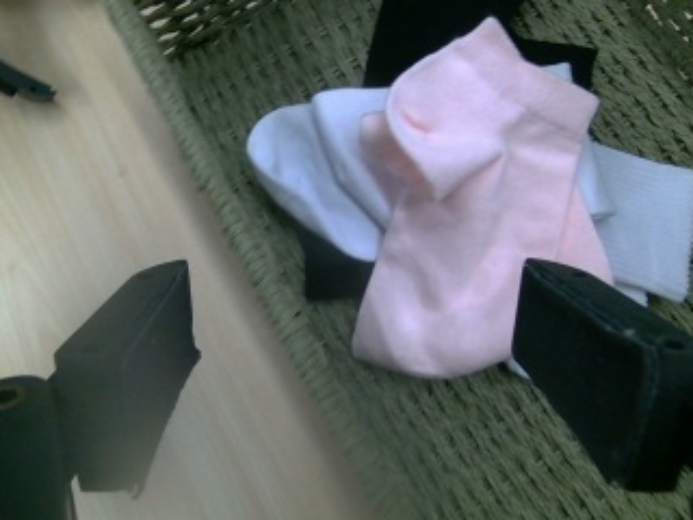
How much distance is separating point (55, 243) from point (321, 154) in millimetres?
161

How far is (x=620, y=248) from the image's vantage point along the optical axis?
0.238 meters

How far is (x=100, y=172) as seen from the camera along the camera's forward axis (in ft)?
0.862

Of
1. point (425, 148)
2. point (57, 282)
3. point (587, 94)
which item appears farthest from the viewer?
point (57, 282)

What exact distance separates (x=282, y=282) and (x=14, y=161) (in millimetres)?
228

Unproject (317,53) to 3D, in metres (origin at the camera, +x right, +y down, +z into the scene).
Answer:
(-0.017, -0.120, 0.272)

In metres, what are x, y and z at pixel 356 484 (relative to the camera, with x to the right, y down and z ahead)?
(0.005, 0.113, 0.236)

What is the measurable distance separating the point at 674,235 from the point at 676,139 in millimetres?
59

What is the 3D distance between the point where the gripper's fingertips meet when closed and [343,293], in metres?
0.130

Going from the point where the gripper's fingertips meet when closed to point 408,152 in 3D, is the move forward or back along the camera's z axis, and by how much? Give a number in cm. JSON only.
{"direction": "forward", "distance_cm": 7.4}

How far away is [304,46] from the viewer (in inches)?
10.68

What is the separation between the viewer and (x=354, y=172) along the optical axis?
0.220 metres

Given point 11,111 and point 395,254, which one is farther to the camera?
point 11,111

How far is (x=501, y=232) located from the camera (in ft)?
0.713

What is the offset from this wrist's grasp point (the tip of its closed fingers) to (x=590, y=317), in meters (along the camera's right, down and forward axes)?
(0.039, 0.001, -0.034)

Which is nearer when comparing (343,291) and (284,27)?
(343,291)

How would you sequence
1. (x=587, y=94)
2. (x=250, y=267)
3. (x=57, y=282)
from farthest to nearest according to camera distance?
(x=57, y=282) > (x=587, y=94) > (x=250, y=267)

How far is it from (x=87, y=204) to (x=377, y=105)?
0.172m

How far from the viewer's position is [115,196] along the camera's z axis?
0.260m

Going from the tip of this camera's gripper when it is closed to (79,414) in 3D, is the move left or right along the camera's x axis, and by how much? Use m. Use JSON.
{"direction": "left", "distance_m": 0.038}

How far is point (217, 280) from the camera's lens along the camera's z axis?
0.252 metres

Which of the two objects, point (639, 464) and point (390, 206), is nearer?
point (639, 464)

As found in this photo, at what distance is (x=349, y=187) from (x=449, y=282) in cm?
6.4

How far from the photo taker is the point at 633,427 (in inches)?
2.75

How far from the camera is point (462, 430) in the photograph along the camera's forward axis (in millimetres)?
238

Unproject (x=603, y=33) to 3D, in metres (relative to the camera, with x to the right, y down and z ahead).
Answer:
(0.144, -0.128, 0.275)
